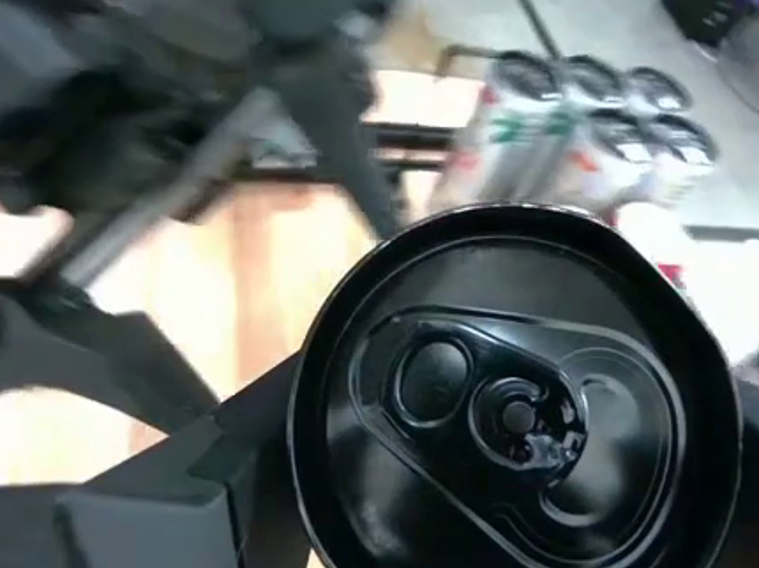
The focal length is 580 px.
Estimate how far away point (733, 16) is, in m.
3.140
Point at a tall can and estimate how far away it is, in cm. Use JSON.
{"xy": [601, 179], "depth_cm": 39.9}
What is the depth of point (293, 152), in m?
0.533
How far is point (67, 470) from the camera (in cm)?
35.0
